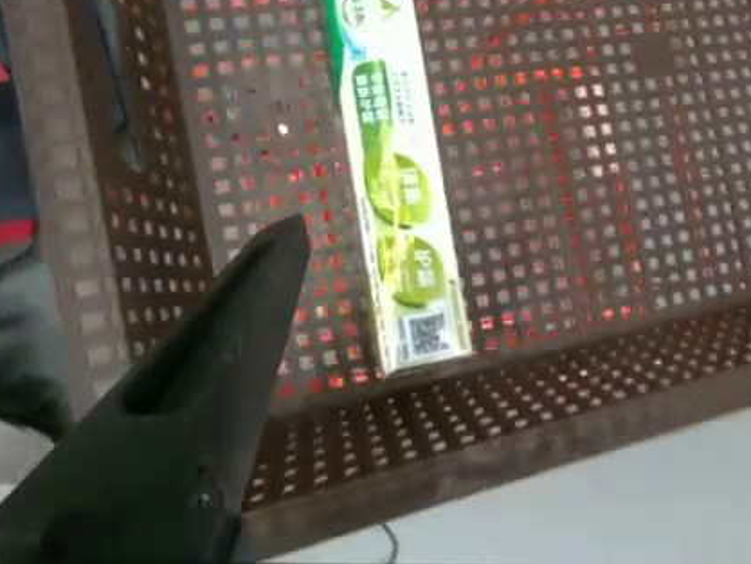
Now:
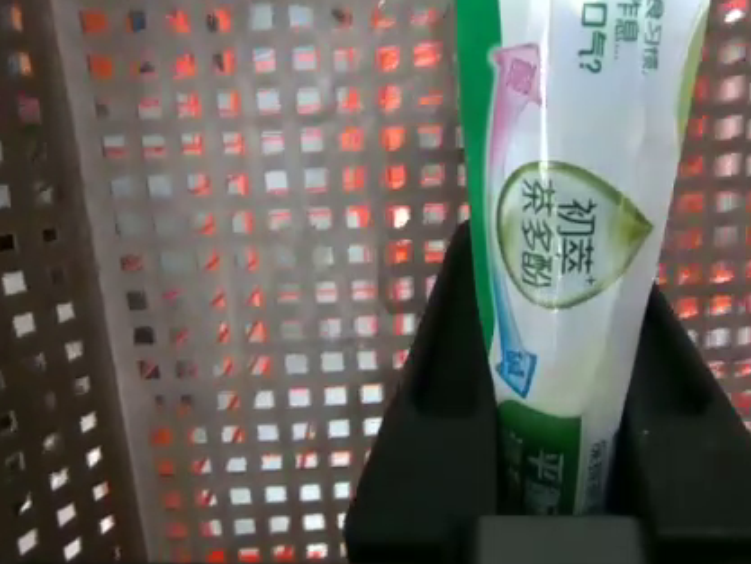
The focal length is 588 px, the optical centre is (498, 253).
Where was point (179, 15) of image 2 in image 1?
out of view
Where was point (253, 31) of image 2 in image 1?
out of view
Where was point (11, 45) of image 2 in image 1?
out of view
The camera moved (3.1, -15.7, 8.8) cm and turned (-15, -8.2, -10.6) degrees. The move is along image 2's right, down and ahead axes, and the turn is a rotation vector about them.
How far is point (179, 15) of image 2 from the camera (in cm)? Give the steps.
In image 1: out of view, so can't triangulate
Depth by eye ~ 15.8 cm
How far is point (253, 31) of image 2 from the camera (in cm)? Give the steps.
In image 1: out of view, so can't triangulate
Depth by eye ~ 16.0 cm
